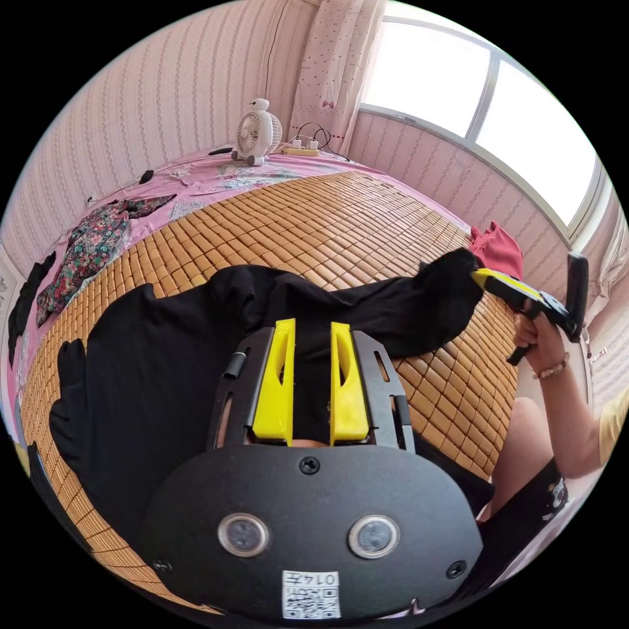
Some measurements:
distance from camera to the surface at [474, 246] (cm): 43.6
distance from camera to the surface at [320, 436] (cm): 18.1
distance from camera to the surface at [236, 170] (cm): 58.7
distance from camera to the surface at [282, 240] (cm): 35.2
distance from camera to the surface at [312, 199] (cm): 46.9
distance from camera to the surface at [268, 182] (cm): 51.7
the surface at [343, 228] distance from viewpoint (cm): 40.2
